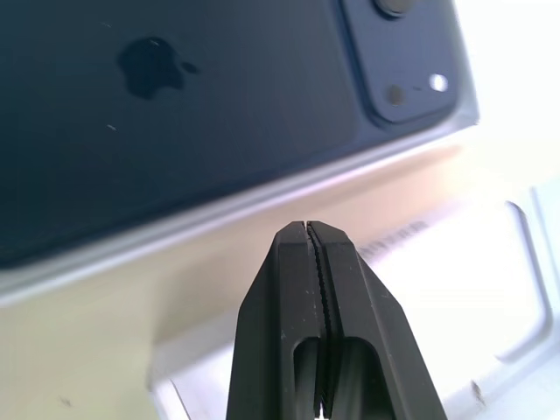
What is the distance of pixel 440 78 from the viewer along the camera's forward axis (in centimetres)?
14.6

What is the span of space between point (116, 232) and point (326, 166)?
0.241 feet

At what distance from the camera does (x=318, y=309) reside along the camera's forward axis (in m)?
0.063

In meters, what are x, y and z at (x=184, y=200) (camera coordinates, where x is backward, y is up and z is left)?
(-0.106, 0.003, 0.028)

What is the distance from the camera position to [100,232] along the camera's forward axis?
3.97 inches

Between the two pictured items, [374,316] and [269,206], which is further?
[269,206]

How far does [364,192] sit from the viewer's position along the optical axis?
0.435 feet

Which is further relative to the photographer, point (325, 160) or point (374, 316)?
point (325, 160)

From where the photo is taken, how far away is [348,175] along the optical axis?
0.129m

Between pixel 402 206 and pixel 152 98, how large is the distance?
0.337 feet

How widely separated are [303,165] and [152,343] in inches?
3.03

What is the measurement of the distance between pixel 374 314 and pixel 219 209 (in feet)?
0.204

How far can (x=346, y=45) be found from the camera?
0.412ft

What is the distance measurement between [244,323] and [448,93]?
138 millimetres

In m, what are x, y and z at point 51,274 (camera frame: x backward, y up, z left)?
(-0.100, -0.019, 0.066)

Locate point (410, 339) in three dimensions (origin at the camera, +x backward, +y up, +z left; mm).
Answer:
(-62, -24, -24)

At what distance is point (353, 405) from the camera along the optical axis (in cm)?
6.0

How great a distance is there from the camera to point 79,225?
0.100m

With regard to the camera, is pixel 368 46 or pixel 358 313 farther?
pixel 368 46

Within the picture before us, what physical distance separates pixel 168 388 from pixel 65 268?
0.049 m

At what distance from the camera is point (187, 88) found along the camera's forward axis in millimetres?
106
